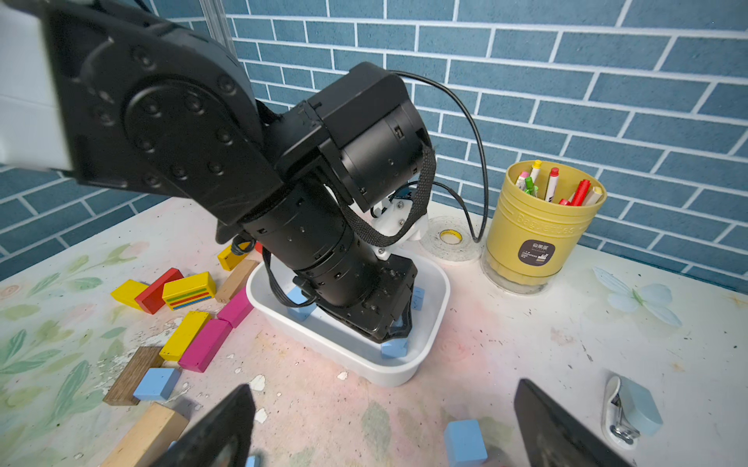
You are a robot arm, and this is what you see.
<question>If a tracker's offset is estimated x minus true x (rightward positive), and it put the estimate on the tape roll when the truth was the light blue building block at (157, 385), is the offset positive or negative?</question>
<answer>positive</answer>
<question>In a horizontally flipped copy of this photo, which side of the light blue building block at (157, 385) would the blue cube at (463, 438) be on: left or right?</question>
<answer>left</answer>
